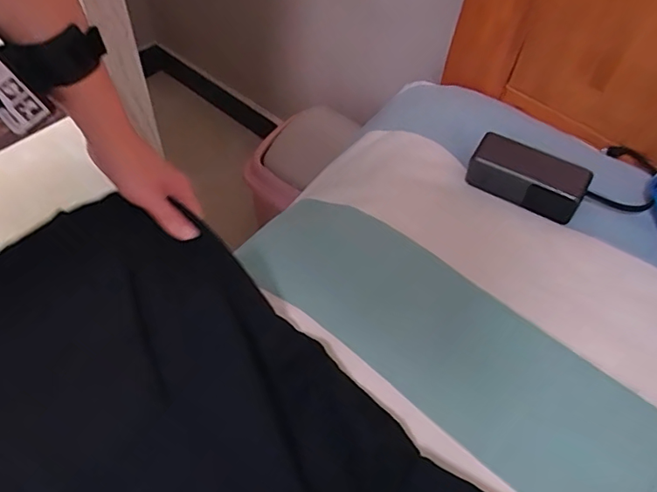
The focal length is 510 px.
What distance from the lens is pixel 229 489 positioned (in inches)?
16.43

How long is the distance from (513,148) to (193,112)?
119.3 centimetres

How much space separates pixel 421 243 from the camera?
57.8 centimetres

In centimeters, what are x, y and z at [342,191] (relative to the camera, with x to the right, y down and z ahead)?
(1.8, -6.9, 63.8)

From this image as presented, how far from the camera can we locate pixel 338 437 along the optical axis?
442 mm

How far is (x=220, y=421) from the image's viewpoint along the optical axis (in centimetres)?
43.3

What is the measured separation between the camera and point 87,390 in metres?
0.42

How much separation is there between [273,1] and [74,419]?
111.5cm

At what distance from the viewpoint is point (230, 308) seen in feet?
1.50

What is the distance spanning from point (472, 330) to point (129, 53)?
51.9 centimetres

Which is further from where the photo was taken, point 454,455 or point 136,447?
point 454,455

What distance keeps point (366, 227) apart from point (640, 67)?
0.40 m

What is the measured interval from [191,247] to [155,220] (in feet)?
0.14

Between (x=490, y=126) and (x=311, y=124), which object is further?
(x=311, y=124)

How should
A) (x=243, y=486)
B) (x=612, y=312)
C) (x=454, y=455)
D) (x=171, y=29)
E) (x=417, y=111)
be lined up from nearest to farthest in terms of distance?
(x=243, y=486) < (x=454, y=455) < (x=612, y=312) < (x=417, y=111) < (x=171, y=29)

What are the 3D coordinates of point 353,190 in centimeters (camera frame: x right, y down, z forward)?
(3.1, -6.9, 63.4)

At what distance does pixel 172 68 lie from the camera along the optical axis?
1523mm

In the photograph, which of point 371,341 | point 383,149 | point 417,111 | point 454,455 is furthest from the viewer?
point 417,111

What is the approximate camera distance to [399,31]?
39.92 inches

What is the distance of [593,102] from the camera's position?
25.51 inches

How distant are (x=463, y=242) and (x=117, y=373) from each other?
0.38 meters

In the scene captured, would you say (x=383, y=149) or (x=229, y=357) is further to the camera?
(x=383, y=149)

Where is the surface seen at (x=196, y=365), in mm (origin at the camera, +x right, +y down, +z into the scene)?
(-114, 103, 439)
